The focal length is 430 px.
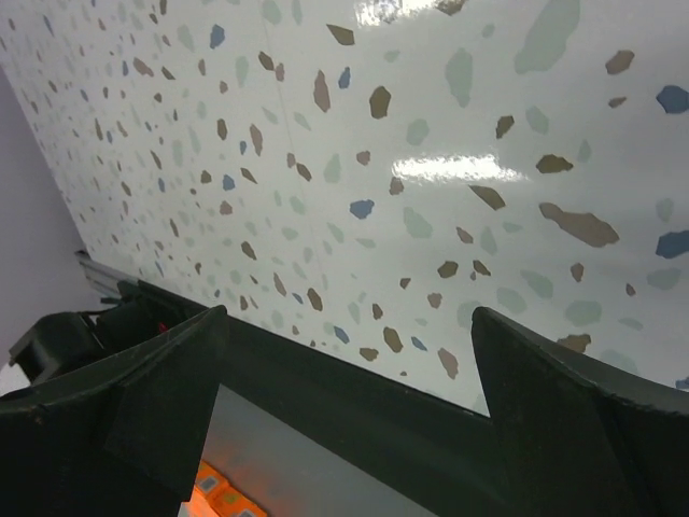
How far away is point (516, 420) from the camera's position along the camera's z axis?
0.358 feet

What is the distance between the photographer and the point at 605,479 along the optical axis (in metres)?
0.07

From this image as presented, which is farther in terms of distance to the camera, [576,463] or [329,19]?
[329,19]

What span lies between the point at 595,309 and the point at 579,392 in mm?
117

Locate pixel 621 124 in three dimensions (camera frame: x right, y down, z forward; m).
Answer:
(0.093, -0.049, 0.145)

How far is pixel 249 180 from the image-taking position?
0.31 meters

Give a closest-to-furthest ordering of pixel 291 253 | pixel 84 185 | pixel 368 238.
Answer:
1. pixel 368 238
2. pixel 291 253
3. pixel 84 185

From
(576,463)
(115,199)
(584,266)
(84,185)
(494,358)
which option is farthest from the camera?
(84,185)

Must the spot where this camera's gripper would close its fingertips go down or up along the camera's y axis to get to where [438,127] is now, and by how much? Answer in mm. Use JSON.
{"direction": "up", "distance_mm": 80}

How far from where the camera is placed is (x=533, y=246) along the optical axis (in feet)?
0.61

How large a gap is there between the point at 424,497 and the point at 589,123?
0.28 metres

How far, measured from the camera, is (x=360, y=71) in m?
0.21

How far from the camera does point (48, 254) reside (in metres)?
0.71

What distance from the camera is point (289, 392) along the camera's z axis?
15.73 inches

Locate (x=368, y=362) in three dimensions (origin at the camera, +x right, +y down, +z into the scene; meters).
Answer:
(0.011, 0.069, 0.302)

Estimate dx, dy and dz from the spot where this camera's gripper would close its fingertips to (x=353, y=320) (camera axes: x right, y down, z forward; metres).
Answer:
(0.002, 0.020, 0.144)

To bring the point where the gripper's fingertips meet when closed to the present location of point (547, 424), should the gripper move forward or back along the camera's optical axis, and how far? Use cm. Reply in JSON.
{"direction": "back", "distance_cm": 5.8}

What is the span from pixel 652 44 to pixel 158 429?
17.8cm

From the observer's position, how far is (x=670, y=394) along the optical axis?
0.241 feet

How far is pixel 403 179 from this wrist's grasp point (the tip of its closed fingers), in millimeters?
95

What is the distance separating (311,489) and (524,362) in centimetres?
43.2

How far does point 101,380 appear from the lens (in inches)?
3.18

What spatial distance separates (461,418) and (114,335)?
0.44 metres

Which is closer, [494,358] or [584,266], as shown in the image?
[494,358]

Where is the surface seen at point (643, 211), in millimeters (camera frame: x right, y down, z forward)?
(105, -19, 152)

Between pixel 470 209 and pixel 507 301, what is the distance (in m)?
0.05

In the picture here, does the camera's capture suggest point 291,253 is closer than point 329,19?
No
